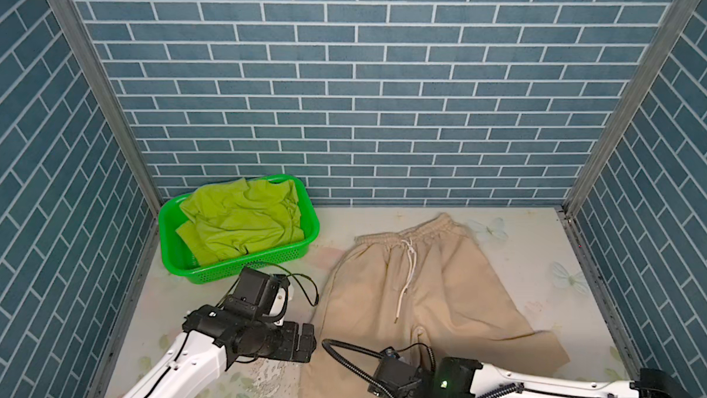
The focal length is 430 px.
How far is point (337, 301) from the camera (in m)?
1.024
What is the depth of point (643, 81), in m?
0.965
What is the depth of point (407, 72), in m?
0.972
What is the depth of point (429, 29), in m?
0.901
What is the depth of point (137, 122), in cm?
107.5
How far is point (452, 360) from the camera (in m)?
0.593
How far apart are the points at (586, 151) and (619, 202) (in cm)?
16.4
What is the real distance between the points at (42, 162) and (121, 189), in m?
0.299
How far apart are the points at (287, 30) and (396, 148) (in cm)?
39.0
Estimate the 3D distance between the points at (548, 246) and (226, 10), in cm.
97.0
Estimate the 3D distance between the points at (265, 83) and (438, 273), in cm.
60.4
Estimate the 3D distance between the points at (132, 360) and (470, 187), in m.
0.970
